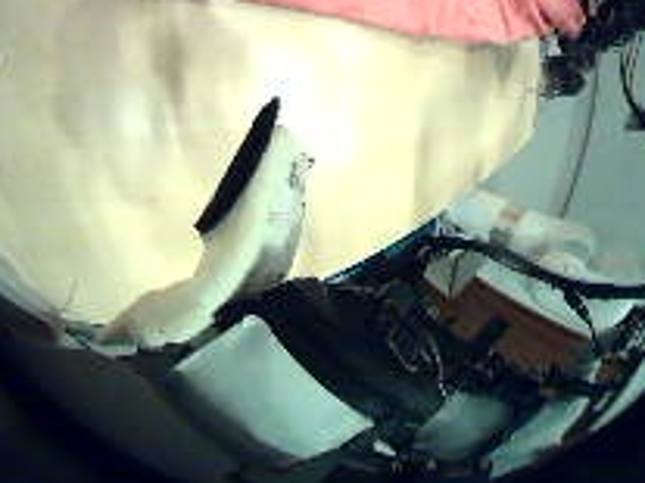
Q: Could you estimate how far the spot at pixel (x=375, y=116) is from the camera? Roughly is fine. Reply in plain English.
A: The camera sees the spot at pixel (x=375, y=116) at a depth of 23 centimetres.
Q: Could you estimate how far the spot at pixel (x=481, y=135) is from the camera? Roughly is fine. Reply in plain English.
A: The camera sees the spot at pixel (x=481, y=135) at a depth of 36 centimetres.
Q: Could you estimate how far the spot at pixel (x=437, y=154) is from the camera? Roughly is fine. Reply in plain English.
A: The camera sees the spot at pixel (x=437, y=154) at a depth of 32 centimetres.
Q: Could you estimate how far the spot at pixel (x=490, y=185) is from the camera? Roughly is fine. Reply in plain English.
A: The camera sees the spot at pixel (x=490, y=185) at a depth of 122 centimetres.
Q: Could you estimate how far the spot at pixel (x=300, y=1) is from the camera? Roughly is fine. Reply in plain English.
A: The camera sees the spot at pixel (x=300, y=1) at a depth of 11 centimetres.
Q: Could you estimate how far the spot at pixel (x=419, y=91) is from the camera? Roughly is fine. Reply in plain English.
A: The camera sees the spot at pixel (x=419, y=91) at a depth of 23 centimetres.
